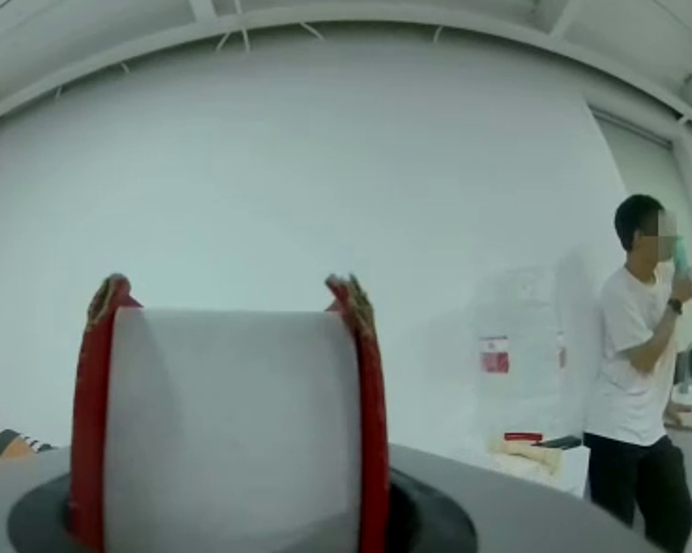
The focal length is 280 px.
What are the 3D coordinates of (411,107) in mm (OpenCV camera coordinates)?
(327, -739, 1226)

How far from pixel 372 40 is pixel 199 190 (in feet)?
4.041

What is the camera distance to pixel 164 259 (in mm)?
908

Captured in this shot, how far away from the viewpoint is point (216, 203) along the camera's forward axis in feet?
3.254

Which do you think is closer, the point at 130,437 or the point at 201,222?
the point at 130,437

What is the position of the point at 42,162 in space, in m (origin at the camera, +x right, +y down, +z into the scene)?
(-1.604, -0.700, 0.922)

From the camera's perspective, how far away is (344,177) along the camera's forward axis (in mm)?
1086

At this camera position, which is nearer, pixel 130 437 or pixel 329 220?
pixel 130 437

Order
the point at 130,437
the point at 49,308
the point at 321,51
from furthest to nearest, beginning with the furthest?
the point at 321,51 > the point at 49,308 > the point at 130,437

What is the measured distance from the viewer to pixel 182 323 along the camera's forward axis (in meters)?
0.068

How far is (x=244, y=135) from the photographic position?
108.4 centimetres

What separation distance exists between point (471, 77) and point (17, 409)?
2.747 metres

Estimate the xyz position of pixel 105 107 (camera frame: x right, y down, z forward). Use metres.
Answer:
(-1.218, -0.980, 1.050)

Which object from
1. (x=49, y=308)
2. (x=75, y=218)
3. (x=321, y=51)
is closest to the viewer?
(x=49, y=308)

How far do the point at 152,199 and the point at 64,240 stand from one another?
493mm

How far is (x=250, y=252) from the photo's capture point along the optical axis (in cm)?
96.3

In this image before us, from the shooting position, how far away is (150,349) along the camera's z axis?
6.2 cm

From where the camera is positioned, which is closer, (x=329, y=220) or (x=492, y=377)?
(x=492, y=377)

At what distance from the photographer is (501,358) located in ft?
2.563

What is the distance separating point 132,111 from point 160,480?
5.546 feet

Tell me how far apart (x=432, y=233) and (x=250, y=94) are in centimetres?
99.5

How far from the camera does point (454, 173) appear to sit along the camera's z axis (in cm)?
115.9

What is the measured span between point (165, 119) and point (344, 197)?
0.934 m
